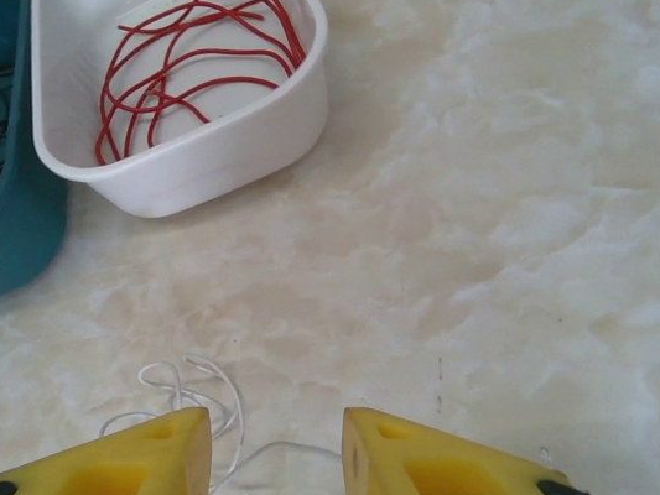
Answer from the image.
The teal container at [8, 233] appears at a camera distance of 258 mm.
For the fingers to line up with the teal container, the hand should shift 142 mm to the left.
